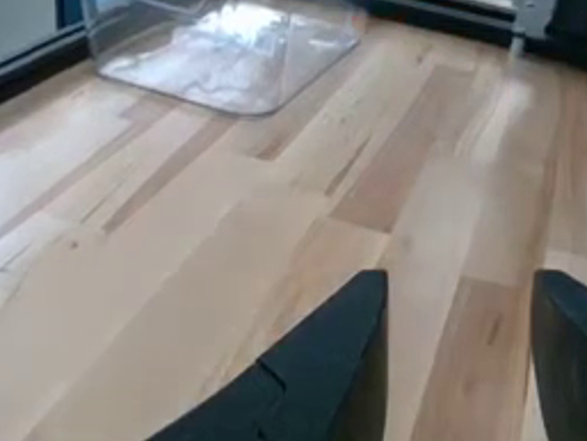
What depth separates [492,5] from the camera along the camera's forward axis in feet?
2.487

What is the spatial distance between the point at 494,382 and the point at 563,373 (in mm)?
254

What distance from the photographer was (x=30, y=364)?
1.068 feet

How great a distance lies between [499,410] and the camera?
316 mm

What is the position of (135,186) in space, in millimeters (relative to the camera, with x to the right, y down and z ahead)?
(-88, -20, 444)

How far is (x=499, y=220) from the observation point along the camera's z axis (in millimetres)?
443

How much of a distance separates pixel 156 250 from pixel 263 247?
0.055m

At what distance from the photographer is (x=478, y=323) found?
1.192 ft

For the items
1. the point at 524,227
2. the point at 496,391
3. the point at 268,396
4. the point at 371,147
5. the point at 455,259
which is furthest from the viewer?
the point at 371,147

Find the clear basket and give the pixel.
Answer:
(215, 1)

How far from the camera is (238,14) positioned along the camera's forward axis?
1.628 feet

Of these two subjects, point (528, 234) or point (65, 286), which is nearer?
point (65, 286)

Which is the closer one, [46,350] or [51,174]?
[46,350]

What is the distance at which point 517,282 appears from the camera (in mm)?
393

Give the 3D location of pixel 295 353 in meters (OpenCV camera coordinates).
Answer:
(0.001, 0.014, 0.079)

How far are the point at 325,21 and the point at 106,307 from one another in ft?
1.155

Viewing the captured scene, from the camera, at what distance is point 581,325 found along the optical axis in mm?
82

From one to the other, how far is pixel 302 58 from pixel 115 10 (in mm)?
145
